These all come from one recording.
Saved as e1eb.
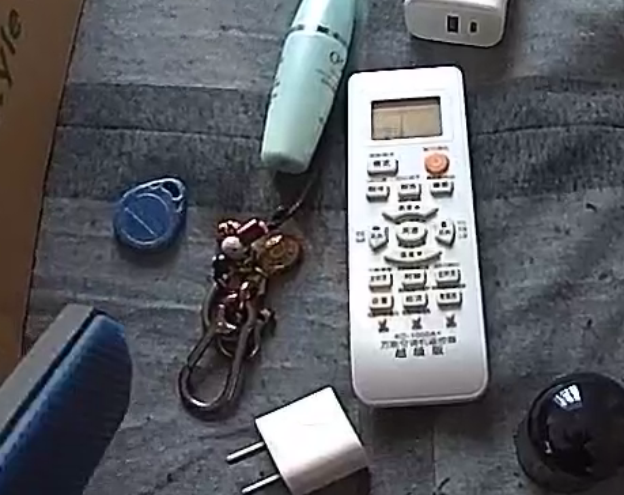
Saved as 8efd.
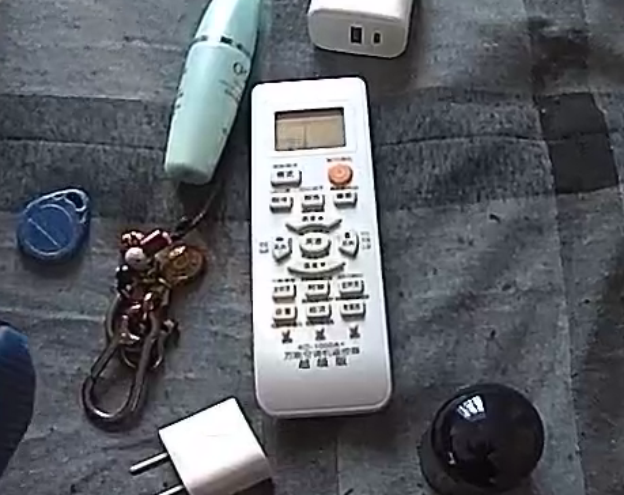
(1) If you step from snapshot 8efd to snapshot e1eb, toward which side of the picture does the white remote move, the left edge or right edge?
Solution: right edge
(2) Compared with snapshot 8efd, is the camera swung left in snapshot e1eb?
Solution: yes
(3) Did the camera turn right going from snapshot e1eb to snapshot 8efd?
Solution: yes
